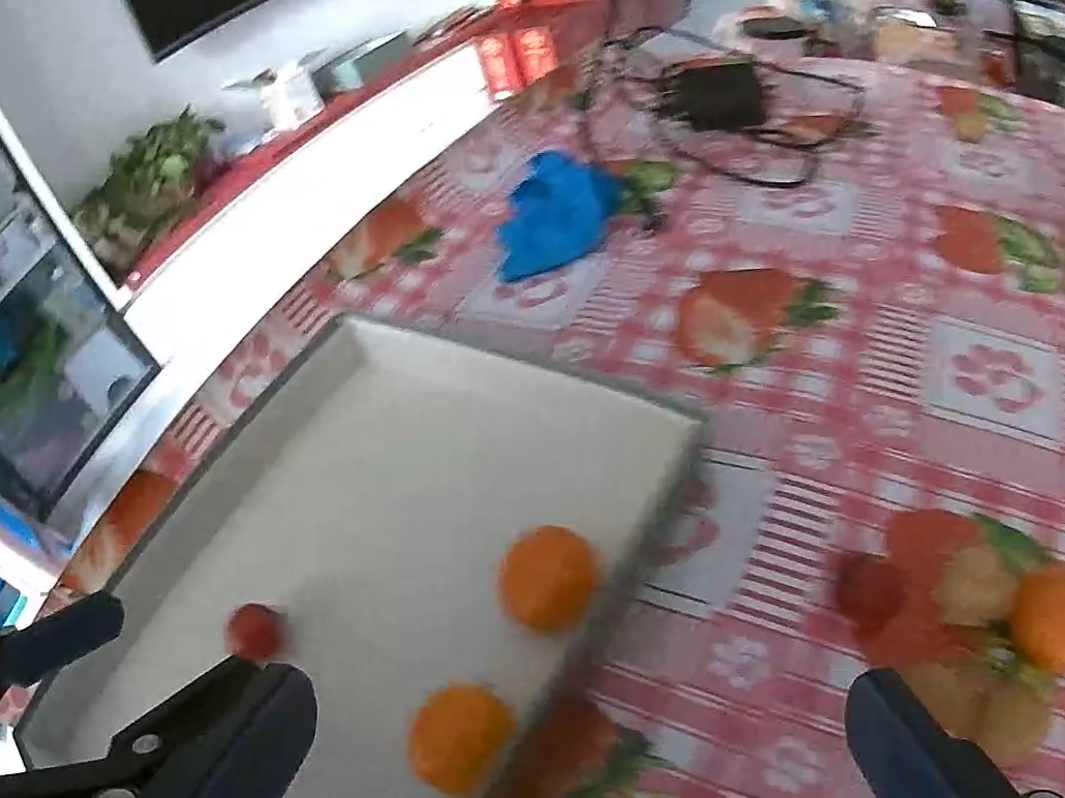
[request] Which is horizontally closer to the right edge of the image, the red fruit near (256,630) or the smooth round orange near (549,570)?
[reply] the smooth round orange
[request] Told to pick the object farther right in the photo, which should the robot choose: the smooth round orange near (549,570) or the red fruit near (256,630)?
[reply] the smooth round orange
